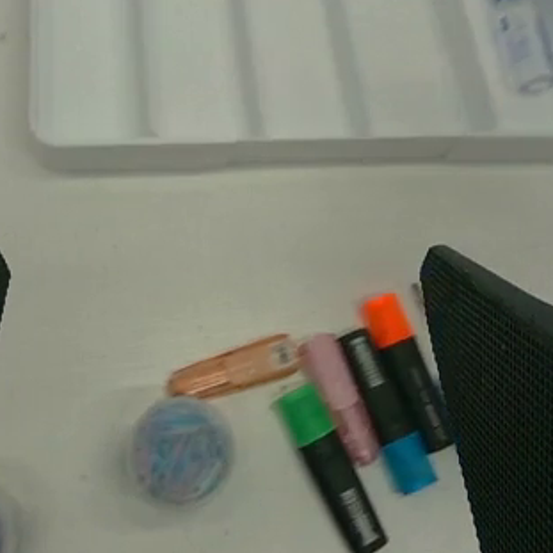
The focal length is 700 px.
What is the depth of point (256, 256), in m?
0.48
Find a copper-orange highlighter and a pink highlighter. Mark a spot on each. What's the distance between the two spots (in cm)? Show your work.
Copper-orange highlighter: pixel (233, 367), depth ~ 43.9 cm
Pink highlighter: pixel (331, 376), depth ~ 44.7 cm
Offset in the image plane ~ 6.4 cm
Depth offset = 44.7 - 43.9 = 0.8 cm
Straight-line distance = sqrt(offset in the image plane**2 + depth offset**2) = sqrt(6.4**2 + 0.8**2) = 6.4 cm
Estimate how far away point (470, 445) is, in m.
0.12
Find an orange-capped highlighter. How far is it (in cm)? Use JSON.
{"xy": [402, 367], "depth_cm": 45.7}
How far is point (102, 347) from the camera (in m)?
0.44
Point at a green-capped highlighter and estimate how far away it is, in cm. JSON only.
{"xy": [331, 473], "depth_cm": 42.2}
